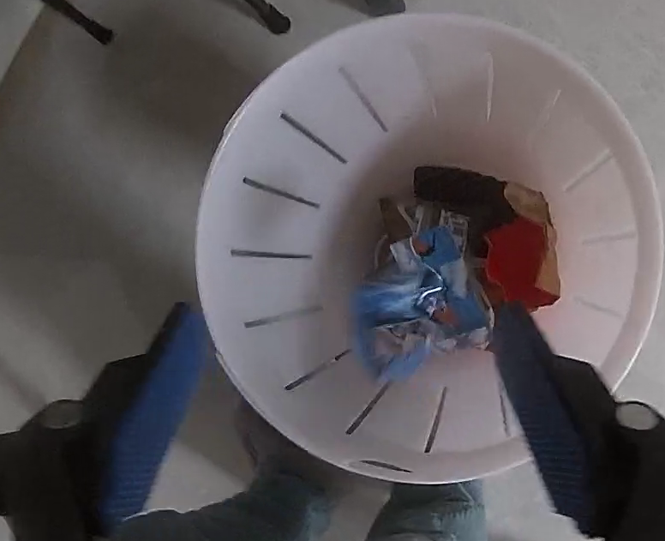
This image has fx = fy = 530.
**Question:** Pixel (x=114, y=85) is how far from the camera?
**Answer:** 97.1 centimetres

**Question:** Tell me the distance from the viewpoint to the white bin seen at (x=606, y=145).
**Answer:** 24.9 centimetres

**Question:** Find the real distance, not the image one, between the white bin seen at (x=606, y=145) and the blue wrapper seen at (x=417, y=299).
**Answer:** 19.9 centimetres

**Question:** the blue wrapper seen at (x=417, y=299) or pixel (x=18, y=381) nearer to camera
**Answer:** the blue wrapper seen at (x=417, y=299)

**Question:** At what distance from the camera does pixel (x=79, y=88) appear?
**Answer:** 100.2 centimetres

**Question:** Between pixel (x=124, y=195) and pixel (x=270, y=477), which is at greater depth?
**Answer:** pixel (x=124, y=195)

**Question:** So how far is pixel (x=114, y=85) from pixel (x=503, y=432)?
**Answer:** 99.3 centimetres

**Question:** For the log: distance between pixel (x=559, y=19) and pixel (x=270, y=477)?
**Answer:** 84.5 centimetres

